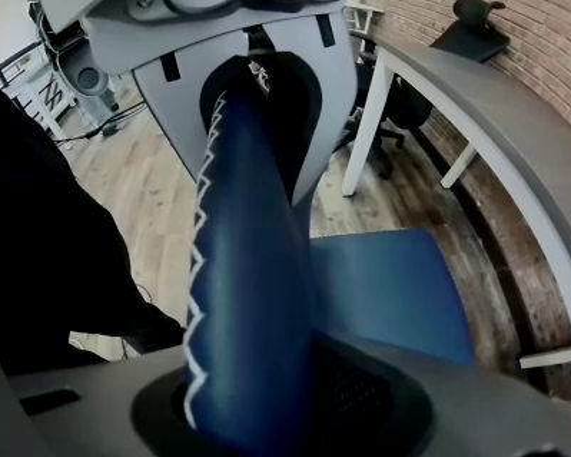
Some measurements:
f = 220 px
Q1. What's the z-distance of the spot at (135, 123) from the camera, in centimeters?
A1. 146.8 centimeters.

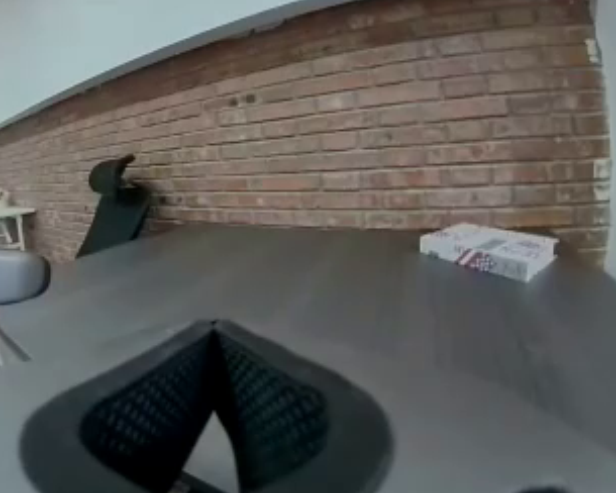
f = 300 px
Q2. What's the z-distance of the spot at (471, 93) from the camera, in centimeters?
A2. 73.5 centimeters.

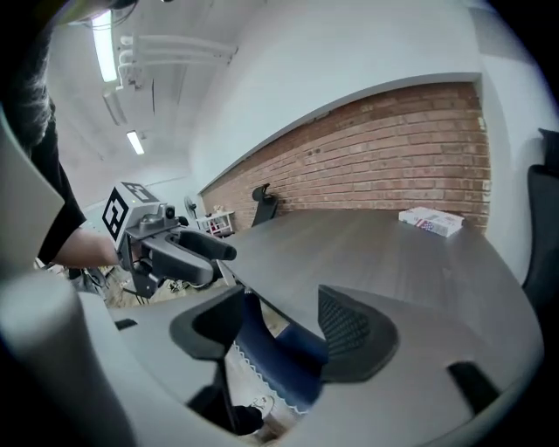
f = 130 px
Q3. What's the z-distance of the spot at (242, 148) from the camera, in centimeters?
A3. 128.0 centimeters.

